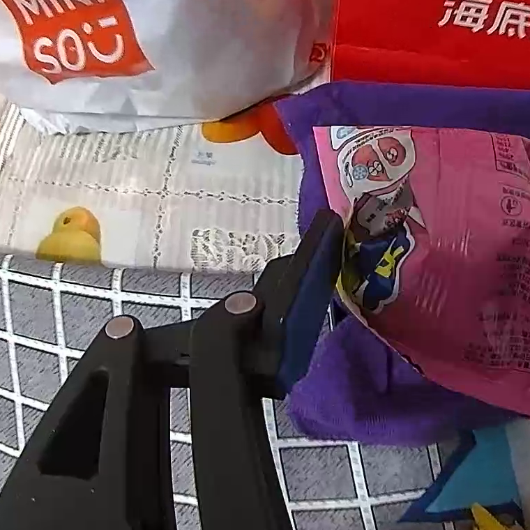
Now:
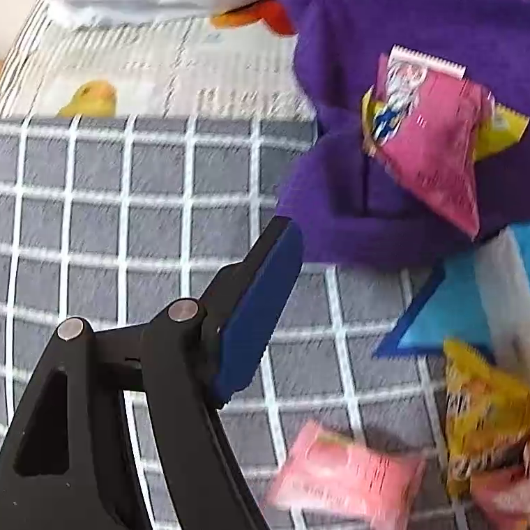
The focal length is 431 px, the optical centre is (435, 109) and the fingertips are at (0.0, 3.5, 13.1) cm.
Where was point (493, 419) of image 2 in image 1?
out of view
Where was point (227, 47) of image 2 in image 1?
[222, 171]
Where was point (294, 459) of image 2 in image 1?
out of view
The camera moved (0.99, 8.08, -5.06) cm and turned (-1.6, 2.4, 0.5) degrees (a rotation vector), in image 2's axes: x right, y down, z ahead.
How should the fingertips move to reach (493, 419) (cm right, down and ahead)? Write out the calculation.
In image 1: out of view, so can't triangulate
Depth by eye ≈ 15.9 cm
Right of the camera ≈ 2.6 cm
Down from the camera ≈ 14.2 cm
From the fingertips = (right, down, depth) - fingertips = (2.6, 14.2, 15.9) - (0.0, 3.5, 13.1) = (2.6, 10.7, 2.8) cm
Would closing now pinch that exact spot? no
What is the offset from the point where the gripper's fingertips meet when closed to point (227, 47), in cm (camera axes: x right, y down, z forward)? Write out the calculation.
In image 1: (222, 171)
Lens distortion: too large to triangulate
Depth by eye ≈ 29.7 cm
Right of the camera ≈ -15.8 cm
Down from the camera ≈ -4.7 cm
From the fingertips = (right, down, depth) - fingertips = (-15.8, -4.7, 29.7) - (0.0, 3.5, 13.1) = (-15.8, -8.2, 16.6) cm
Would closing now pinch that exact spot? no
